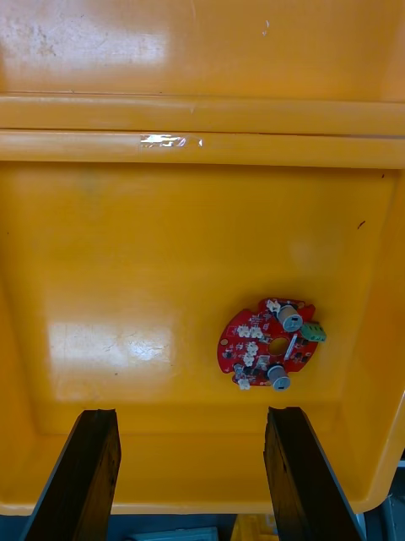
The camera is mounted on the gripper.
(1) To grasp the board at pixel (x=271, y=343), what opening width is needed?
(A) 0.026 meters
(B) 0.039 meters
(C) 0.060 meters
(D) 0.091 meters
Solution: D
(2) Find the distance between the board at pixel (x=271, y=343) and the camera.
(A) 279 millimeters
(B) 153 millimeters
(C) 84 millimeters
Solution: A
